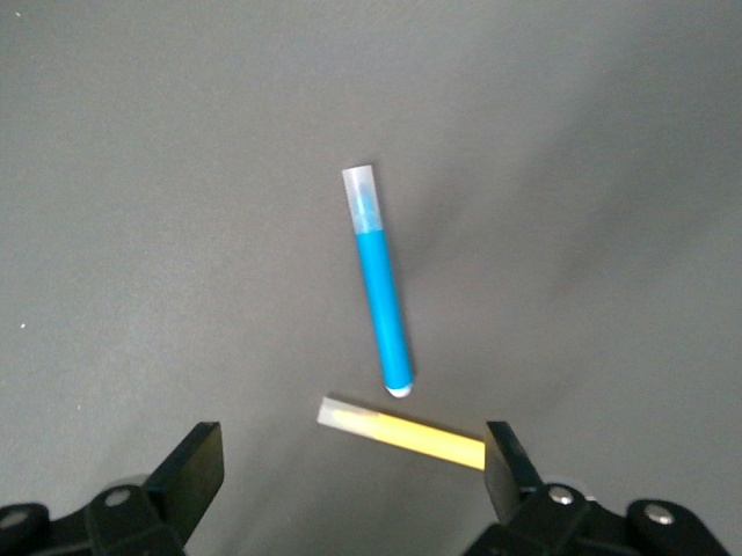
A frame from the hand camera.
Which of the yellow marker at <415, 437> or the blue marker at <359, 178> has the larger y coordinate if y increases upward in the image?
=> the blue marker
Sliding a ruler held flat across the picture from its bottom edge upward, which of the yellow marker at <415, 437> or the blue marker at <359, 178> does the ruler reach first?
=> the yellow marker
